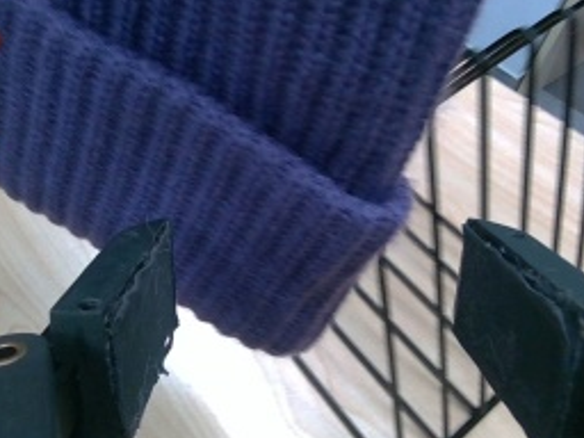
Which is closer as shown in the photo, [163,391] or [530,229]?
[163,391]

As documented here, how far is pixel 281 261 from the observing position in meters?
0.14

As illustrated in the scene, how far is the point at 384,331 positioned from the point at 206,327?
108 mm

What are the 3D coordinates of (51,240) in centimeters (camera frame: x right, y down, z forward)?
(-15.9, 1.4, 32.2)

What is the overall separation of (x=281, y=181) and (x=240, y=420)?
0.603 ft

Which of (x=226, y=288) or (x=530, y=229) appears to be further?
(x=530, y=229)

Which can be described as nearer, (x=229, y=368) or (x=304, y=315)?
(x=304, y=315)

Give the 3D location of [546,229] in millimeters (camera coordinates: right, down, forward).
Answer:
(191, 8, 378)

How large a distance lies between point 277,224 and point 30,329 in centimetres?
22.0

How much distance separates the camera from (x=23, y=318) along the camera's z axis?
0.29 m

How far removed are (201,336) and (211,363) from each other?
0.059 ft

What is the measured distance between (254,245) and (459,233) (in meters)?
0.27

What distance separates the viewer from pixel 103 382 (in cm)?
6.2

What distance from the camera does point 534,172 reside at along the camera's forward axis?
41.6 centimetres

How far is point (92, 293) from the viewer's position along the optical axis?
0.06 meters

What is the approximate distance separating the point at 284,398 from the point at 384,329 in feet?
0.25

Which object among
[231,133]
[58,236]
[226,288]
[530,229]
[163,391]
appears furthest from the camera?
[530,229]

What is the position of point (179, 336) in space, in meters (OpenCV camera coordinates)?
(-0.067, 0.069, 0.291)

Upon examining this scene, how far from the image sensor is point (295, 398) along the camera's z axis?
0.28 m

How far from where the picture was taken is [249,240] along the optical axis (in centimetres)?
13.9

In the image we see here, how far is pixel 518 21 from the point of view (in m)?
1.38

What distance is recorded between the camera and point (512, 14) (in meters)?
1.38

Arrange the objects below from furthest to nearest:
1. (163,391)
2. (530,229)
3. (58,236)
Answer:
1. (530,229)
2. (58,236)
3. (163,391)
